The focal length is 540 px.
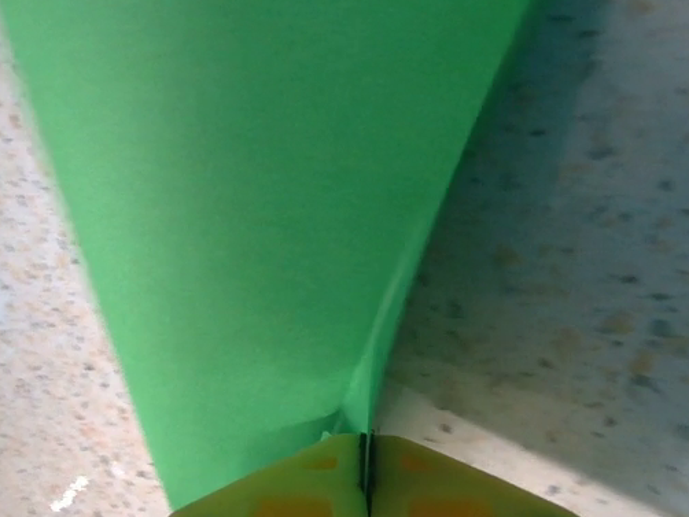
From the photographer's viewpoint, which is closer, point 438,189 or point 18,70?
point 438,189

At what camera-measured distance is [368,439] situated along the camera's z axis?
85 millimetres

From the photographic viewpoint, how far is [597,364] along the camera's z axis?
85mm

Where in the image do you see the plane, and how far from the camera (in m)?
[265,206], 0.111 m

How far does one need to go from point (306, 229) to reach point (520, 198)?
43mm

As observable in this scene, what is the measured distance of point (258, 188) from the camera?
11.1cm

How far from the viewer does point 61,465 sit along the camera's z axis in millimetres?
214

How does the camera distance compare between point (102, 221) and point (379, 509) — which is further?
point (102, 221)

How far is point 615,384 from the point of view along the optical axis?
84 millimetres

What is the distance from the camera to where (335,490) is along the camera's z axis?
0.071 metres

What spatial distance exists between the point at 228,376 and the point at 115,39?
8.2 centimetres

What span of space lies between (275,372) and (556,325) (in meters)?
0.067

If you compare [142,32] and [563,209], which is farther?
[142,32]

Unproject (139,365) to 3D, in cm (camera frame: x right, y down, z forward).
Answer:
(-5.9, 3.1, 15.5)

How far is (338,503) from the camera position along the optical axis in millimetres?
68

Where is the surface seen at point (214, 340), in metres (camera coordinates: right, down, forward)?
(-0.032, 0.020, 0.133)

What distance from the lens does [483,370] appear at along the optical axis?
97mm
